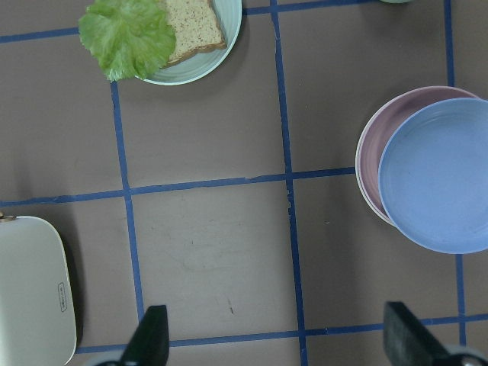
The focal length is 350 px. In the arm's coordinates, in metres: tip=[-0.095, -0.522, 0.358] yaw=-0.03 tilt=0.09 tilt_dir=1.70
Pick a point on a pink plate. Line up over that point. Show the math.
Pink plate: pixel (390, 116)
Where the gripper would land: (260, 216)
Offset right in the image ≈ 0.185 m
Offset up in the image ≈ 0.140 m
Image right, in the arm's axes = (cos(yaw), sin(yaw)) = (cos(-0.03), sin(-0.03)) = (1.000, -0.030)
Image up, in the arm's axes = (-sin(yaw), cos(yaw)) = (0.030, 1.000)
Move = offset right × image right + offset up × image up = 0.185 × (1.000, -0.030) + 0.140 × (0.030, 1.000) = (0.189, 0.134) m
Target = tip + move = (-0.095, -0.522) + (0.189, 0.134) = (0.094, -0.388) m
Length of the move = √(0.189² + 0.134²) = 0.232 m
Already lined up (within 0.02 m)? 0.232 ≥ 0.02, so no
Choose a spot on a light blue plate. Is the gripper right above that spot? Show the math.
Light blue plate: pixel (432, 173)
Where the gripper would land: (260, 216)
Offset right in the image ≈ 0.250 m
Offset up in the image ≈ 0.059 m
Image right, in the arm's axes = (cos(yaw), sin(yaw)) = (cos(-0.03), sin(-0.03)) = (1.000, -0.030)
Image up, in the arm's axes = (-sin(yaw), cos(yaw)) = (0.030, 1.000)
Move = offset right × image right + offset up × image up = 0.250 × (1.000, -0.030) + 0.059 × (0.030, 1.000) = (0.252, 0.051) m
Target = tip + move = (-0.095, -0.522) + (0.252, 0.051) = (0.157, -0.471) m
Length of the move = √(0.252² + 0.051²) = 0.257 m
Lined up (within 0.02 m)? 0.257 ≥ 0.02, so no
